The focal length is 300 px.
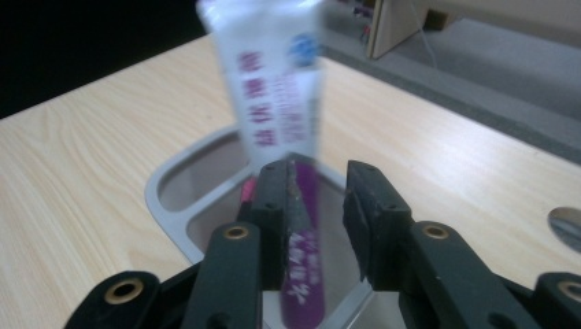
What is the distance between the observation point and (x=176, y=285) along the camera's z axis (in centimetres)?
6.6

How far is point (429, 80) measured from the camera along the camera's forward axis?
154.4 centimetres

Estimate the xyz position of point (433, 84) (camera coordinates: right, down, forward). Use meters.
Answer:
(0.739, -0.411, 1.526)

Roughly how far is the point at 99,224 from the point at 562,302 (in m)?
0.305

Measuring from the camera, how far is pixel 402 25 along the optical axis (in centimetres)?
170.2

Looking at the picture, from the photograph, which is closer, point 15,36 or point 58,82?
point 15,36

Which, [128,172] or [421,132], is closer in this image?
[128,172]

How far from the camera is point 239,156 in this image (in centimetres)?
18.3

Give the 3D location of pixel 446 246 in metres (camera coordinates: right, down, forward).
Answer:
(0.035, 0.018, 0.066)

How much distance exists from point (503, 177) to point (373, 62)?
151.3 centimetres

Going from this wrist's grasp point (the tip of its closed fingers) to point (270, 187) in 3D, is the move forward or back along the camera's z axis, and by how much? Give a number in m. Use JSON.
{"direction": "back", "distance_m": 0.029}

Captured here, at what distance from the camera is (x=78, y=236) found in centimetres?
25.6

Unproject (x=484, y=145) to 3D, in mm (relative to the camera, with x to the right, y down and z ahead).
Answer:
(214, -20, 325)

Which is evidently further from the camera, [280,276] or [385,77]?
[385,77]

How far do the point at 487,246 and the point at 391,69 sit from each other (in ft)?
5.068

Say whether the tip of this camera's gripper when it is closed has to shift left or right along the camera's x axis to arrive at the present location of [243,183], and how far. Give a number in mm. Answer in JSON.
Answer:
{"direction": "left", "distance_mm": 33}

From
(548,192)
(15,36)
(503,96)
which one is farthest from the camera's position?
(503,96)

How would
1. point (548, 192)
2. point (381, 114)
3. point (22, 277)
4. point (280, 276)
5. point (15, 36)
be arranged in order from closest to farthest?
point (280, 276), point (22, 277), point (548, 192), point (381, 114), point (15, 36)

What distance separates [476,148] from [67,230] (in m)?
0.409

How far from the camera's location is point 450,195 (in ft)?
0.926

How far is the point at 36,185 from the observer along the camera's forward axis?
0.963 ft

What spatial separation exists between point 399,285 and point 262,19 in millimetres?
94

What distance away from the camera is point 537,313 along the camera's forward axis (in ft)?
0.195

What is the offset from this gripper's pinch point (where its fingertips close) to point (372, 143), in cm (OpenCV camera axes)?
(8.2, -3.0, 21.8)

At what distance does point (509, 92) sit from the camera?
1471 millimetres

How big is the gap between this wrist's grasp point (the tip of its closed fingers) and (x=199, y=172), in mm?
85

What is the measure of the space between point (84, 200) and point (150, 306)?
282mm
